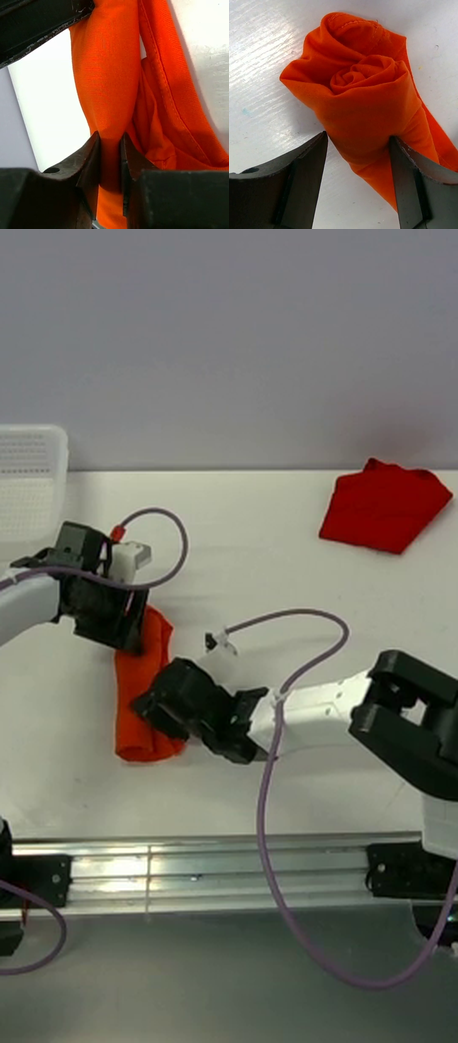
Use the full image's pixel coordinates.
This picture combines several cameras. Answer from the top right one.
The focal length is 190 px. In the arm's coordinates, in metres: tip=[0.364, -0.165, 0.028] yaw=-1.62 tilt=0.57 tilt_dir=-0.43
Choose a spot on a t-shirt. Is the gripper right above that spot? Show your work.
T-shirt: at (366, 90)
Where the gripper would land: (357, 137)
Gap right in the picture ~ 0.002 m
Gap up in the picture ~ 0.041 m
Picture right, in the arm's axes = (cos(yaw), sin(yaw)) = (cos(-1.62), sin(-1.62)) = (-0.049, -0.999)
Picture up, in the arm's axes = (-sin(yaw), cos(yaw)) = (0.999, -0.049)
Move = gap right * picture right + gap up * picture up = 0.002 * (-0.049, -0.999) + 0.041 * (0.999, -0.049) = (0.041, -0.004) m
New position = tip + move = (0.364, -0.165) + (0.041, -0.004) = (0.405, -0.169) m
Length of the move = sqrt(0.041**2 + (-0.004)**2) = 0.041 m
Lined up (within 0.02 m)? 0.041 >= 0.02, so no
